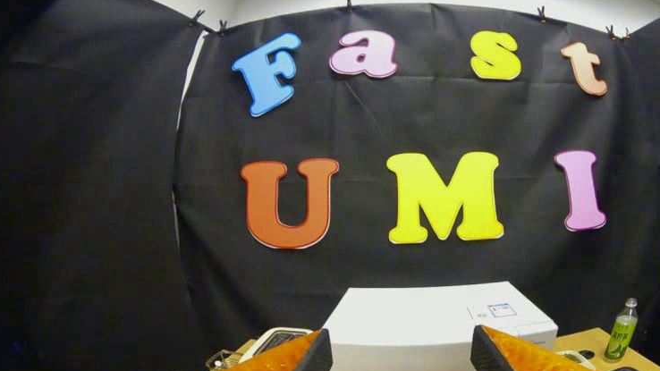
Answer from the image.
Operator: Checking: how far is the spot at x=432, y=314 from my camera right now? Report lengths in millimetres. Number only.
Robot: 429
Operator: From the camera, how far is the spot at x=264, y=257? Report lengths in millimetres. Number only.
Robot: 822
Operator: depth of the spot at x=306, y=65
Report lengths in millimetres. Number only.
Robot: 887
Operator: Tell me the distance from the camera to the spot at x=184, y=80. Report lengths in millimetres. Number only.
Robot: 890
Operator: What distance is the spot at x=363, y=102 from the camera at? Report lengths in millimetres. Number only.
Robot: 835
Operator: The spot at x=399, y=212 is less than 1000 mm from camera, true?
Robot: Yes
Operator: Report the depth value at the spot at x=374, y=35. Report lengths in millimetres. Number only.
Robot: 856
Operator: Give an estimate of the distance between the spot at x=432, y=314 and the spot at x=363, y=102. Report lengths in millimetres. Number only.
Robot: 683
